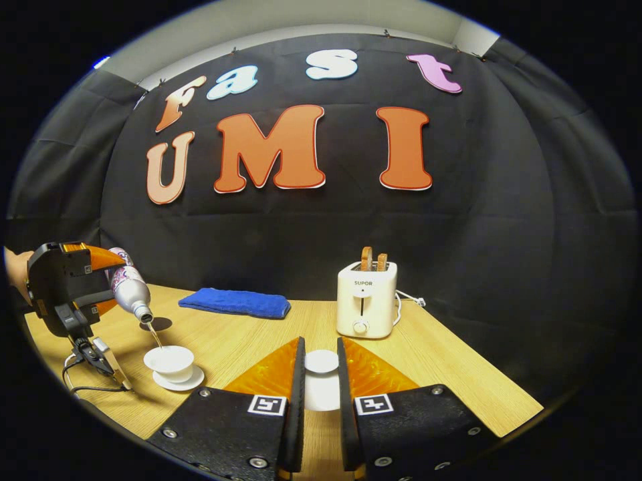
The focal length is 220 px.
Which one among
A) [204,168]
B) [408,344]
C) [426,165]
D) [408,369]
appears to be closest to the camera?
[408,369]

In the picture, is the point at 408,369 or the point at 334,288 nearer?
the point at 408,369

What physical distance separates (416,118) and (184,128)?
0.85 meters

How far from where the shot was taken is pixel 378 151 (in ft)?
1.78

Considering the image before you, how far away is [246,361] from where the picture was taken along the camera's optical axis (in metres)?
0.31

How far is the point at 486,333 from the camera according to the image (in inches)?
19.32

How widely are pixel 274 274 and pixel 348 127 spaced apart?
56.3 centimetres

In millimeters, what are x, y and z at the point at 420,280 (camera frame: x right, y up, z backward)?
(309, -140, -600)

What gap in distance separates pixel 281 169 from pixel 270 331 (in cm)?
49.8

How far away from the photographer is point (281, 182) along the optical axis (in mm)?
594

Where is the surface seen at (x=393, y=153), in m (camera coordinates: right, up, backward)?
(0.205, 0.279, -0.534)

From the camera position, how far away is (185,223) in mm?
665

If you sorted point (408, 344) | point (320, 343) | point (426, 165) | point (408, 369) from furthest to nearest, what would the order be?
point (426, 165), point (320, 343), point (408, 344), point (408, 369)

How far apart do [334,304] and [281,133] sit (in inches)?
24.56

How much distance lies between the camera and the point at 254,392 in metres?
0.07

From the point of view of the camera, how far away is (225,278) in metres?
0.68

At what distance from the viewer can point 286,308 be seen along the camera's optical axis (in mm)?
581

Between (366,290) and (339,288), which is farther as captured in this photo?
(339,288)

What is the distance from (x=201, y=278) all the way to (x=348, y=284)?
57.5 cm

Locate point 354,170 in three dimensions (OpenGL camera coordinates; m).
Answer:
(0.093, 0.222, -0.562)

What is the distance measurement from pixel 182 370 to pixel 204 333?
0.805 ft

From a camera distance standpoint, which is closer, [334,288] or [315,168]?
[315,168]

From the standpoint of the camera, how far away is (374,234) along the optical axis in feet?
1.95
